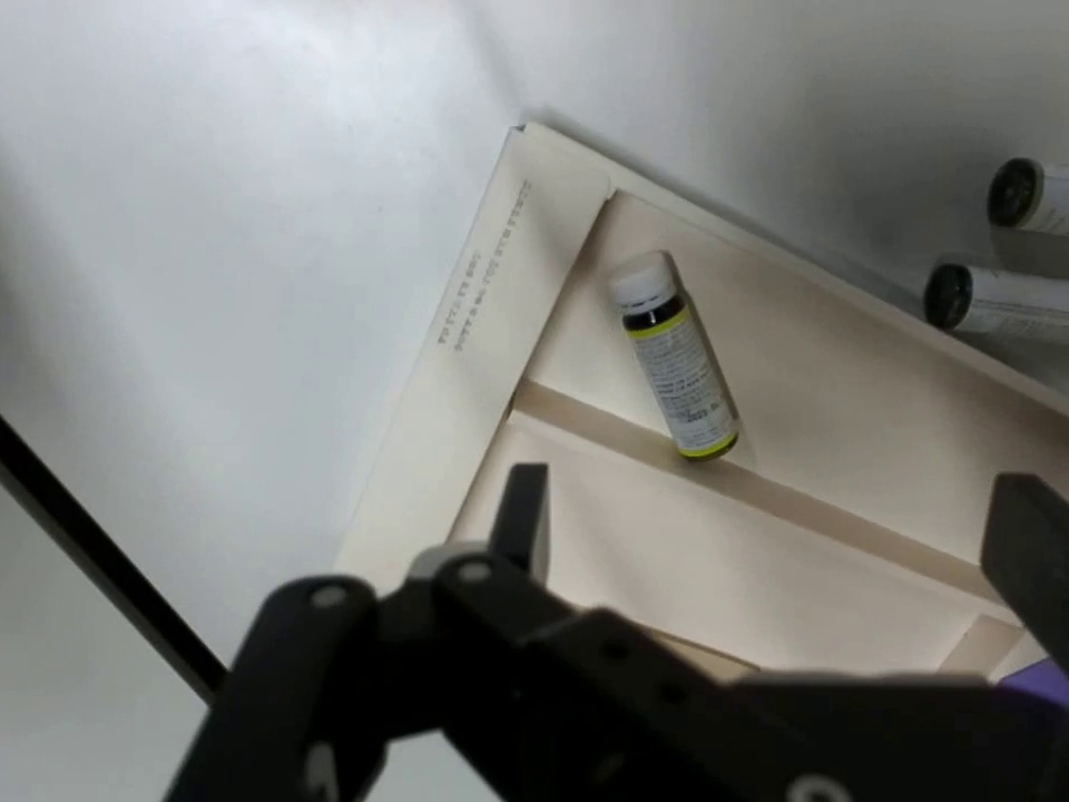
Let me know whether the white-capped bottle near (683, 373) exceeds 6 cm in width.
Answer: No
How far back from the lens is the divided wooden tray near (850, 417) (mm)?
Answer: I'd estimate 330 mm.
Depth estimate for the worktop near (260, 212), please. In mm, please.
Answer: Estimated at 283 mm.
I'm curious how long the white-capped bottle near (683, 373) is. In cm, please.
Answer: That's around 8.1 cm.
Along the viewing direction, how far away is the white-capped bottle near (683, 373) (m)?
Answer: 0.292 m.
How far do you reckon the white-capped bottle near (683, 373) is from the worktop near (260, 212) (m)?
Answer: About 0.158 m, straight-line.
